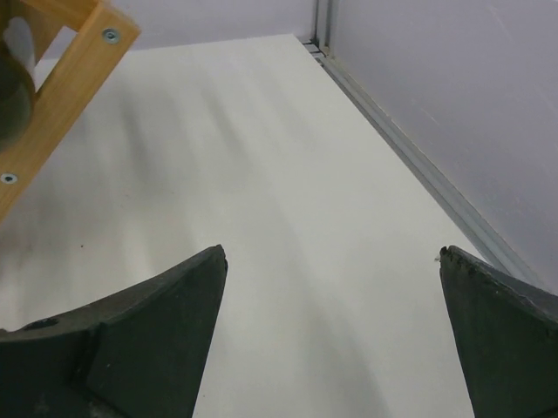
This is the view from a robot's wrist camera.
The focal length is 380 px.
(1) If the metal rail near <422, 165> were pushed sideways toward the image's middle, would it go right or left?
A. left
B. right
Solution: A
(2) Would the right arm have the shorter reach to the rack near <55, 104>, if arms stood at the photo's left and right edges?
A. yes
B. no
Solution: B
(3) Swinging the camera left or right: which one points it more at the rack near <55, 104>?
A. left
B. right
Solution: A
